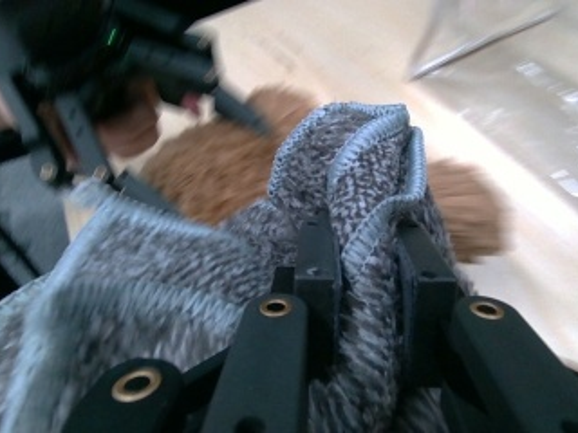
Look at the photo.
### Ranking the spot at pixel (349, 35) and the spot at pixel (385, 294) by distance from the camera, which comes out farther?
The spot at pixel (349, 35).

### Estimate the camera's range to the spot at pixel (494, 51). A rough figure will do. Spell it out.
Thirty-nine centimetres.

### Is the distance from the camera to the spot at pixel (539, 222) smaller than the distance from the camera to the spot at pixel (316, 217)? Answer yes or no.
No.

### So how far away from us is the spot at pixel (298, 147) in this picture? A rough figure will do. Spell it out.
Twelve centimetres.

